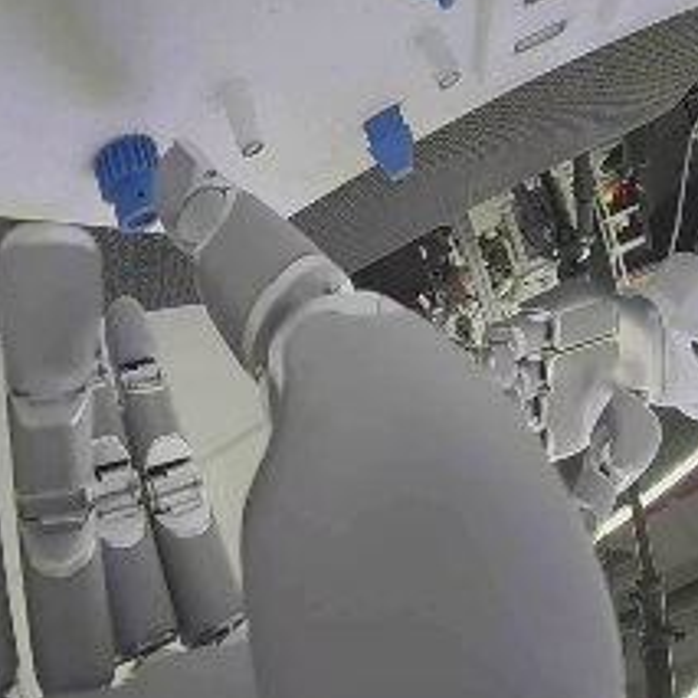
Q1. Can you tell how far the spot at pixel column 80, row 201 is from the camera?
a) 14 centimeters b) 47 centimeters c) 21 centimeters d) 32 centimeters
A1. a)

Q2. farther from camera: the spot at pixel column 460, row 47 than the spot at pixel column 227, row 103?
a) No b) Yes
A2. b)

Q3. Work out which of the spot at pixel column 93, row 109 and the spot at pixel column 496, row 158 is closer to the camera.
a) the spot at pixel column 93, row 109 b) the spot at pixel column 496, row 158
A3. a)

Q4. Depth reading at the spot at pixel column 457, row 168?
a) 38 centimeters b) 86 centimeters c) 57 centimeters
A4. a)

Q5. How much distance separates the camera from the spot at pixel column 260, row 4?
a) 10 centimeters b) 16 centimeters
A5. a)

